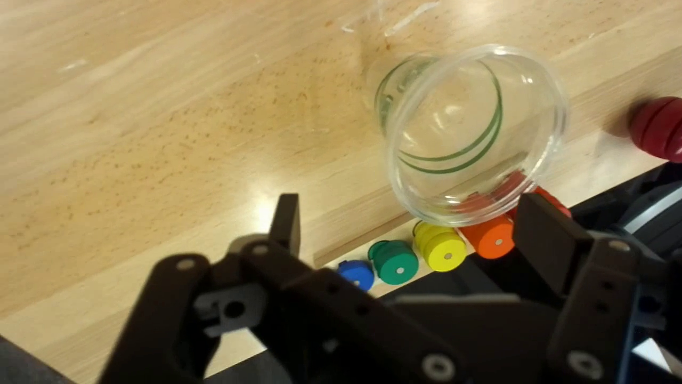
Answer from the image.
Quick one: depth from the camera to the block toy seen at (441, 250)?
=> 31.8 centimetres
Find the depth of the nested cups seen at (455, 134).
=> 31.3 centimetres
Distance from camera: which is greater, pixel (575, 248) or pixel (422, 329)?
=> pixel (575, 248)
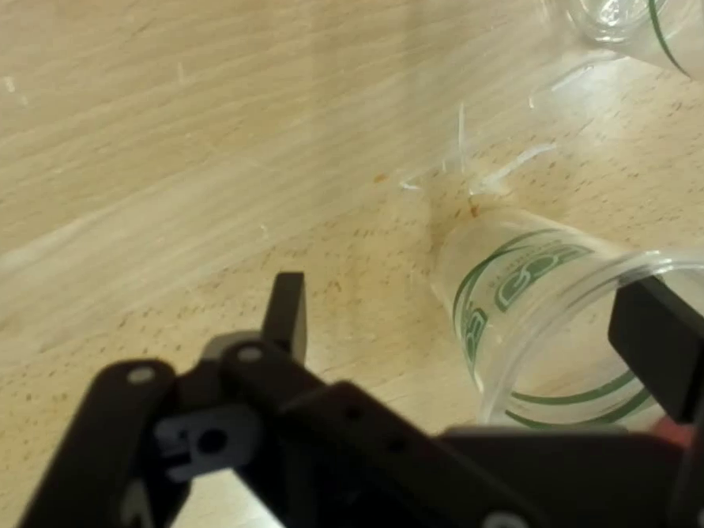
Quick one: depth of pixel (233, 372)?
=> 10.9 centimetres
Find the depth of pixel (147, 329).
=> 25.2 centimetres
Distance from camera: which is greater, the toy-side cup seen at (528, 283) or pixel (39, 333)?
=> pixel (39, 333)
